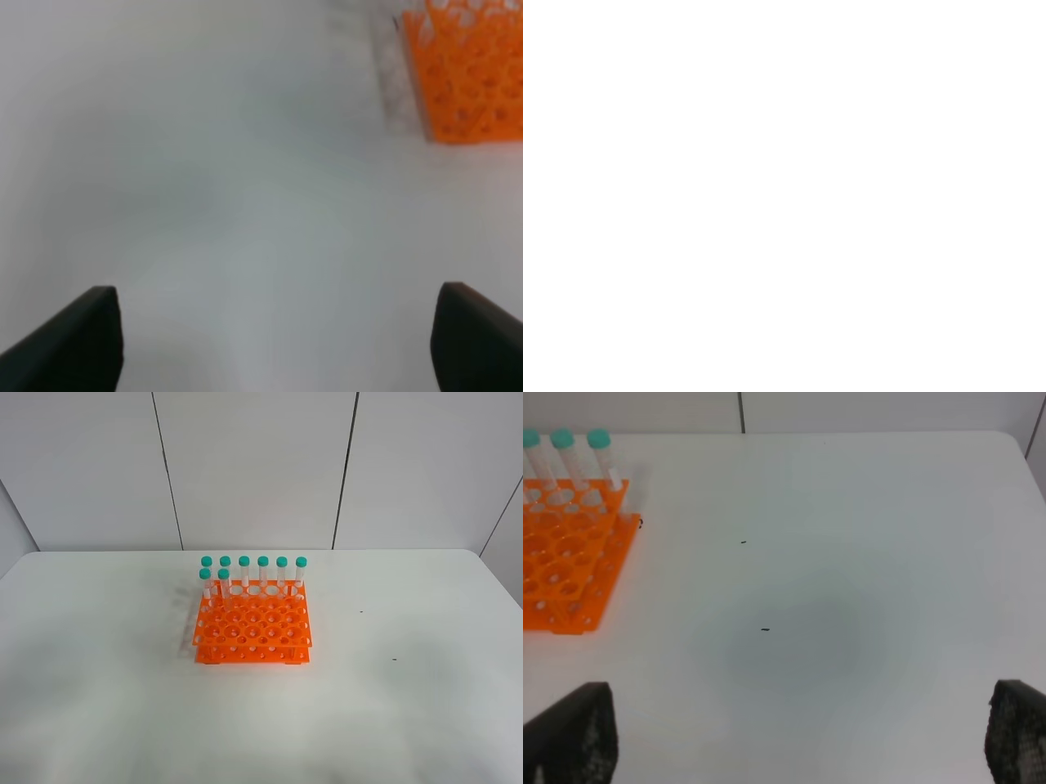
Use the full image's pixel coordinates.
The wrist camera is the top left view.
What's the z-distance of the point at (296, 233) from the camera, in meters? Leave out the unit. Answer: 0.292
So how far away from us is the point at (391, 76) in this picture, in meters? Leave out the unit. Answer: 0.381
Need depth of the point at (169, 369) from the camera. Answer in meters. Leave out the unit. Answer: 0.241
